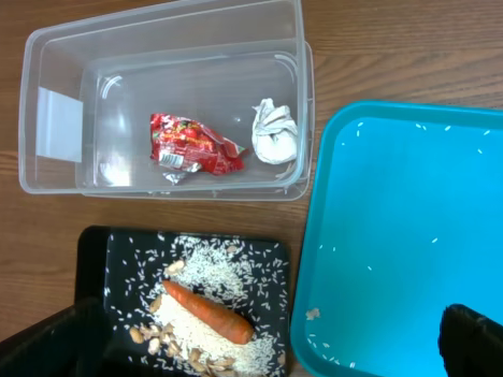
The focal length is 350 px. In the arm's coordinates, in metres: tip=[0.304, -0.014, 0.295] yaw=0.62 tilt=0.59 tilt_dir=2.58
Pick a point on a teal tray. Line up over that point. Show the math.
Teal tray: at (463, 207)
Going straight down, the gripper lands at: (340, 247)
Offset right in the image ≈ 0.125 m
Offset up in the image ≈ 0.043 m
Image right, in the arm's axes = (cos(yaw), sin(yaw)) = (cos(0.62), sin(0.62)) = (0.814, 0.581)
Image up, in the arm's axes = (-sin(yaw), cos(yaw)) = (-0.581, 0.814)
Move = offset right · image right + offset up · image up = 0.125 · (0.814, 0.581) + 0.043 · (-0.581, 0.814) = (0.077, 0.108) m
New position = tip + move = (0.304, -0.014) + (0.077, 0.108) = (0.381, 0.094) m
Distance to move = √(0.077² + 0.108²) = 0.133 m
Lined up already (within 0.02 m)? 0.133 ≥ 0.02, so no
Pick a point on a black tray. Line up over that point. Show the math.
Black tray: at (108, 247)
Going straight down, the gripper lands at: (340, 247)
Offset right in the image ≈ -0.303 m
Offset up in the image ≈ -0.010 m
Image right, in the arm's axes = (cos(yaw), sin(yaw)) = (cos(0.62), sin(0.62)) = (0.814, 0.581)
Image up, in the arm's axes = (-sin(yaw), cos(yaw)) = (-0.581, 0.814)
Move = offset right · image right + offset up · image up = -0.303 · (0.814, 0.581) + (-0.010) · (-0.581, 0.814) = (-0.241, -0.184) m
New position = tip + move = (0.304, -0.014) + (-0.241, -0.184) = (0.063, -0.198) m
Distance to move = √((-0.241)² + (-0.184)²) = 0.303 m
Lined up already (within 0.02 m)? 0.303 ≥ 0.02, so no
